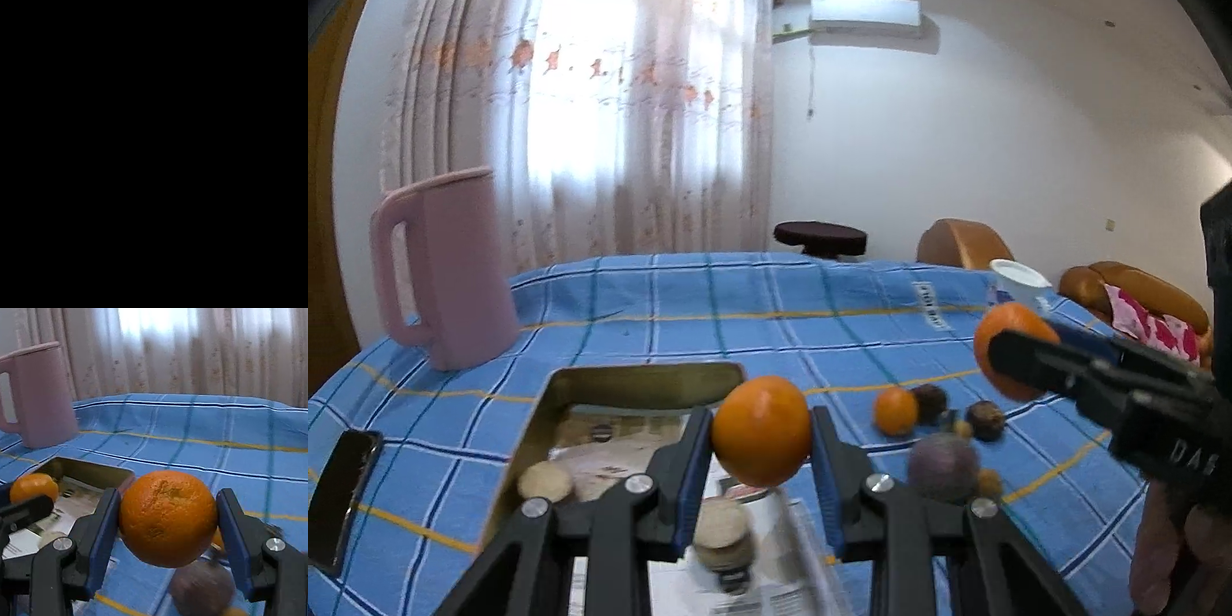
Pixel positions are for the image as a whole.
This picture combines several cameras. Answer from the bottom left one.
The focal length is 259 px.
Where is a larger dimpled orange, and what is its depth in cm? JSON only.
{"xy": [168, 523], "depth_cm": 9.7}
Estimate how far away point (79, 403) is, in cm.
64.7
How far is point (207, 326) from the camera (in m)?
1.399
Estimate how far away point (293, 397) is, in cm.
207.0
